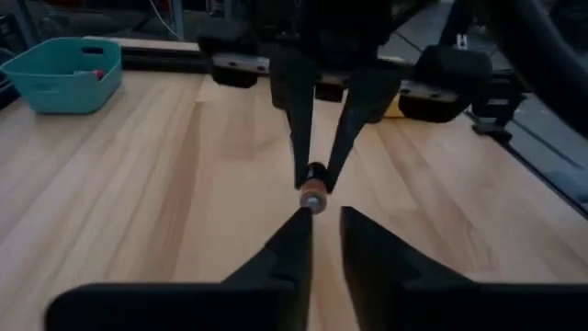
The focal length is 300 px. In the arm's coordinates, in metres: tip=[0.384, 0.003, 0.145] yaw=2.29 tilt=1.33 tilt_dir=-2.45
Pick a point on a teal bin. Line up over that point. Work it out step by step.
Teal bin: at (58, 84)
Spot straight below the gripper: below the image
Gap right in the image ≈ -0.306 m
Gap up in the image ≈ 0.290 m
Image right, in the arm's axes = (cos(yaw), sin(yaw)) = (cos(2.29), sin(2.29)) = (-0.659, 0.752)
Image up, in the arm's axes = (-sin(yaw), cos(yaw)) = (-0.752, -0.659)
Move = gap right · image right + gap up · image up = -0.306 · (-0.659, 0.752) + 0.290 · (-0.752, -0.659) = (-0.016, -0.421) m
New position = tip + move = (0.384, 0.003) + (-0.016, -0.421) = (0.368, -0.418) m
Length of the move = √((-0.016)² + (-0.421)²) = 0.421 m
Lined up to begin with (within 0.02 m)? 0.421 ≥ 0.02, so no
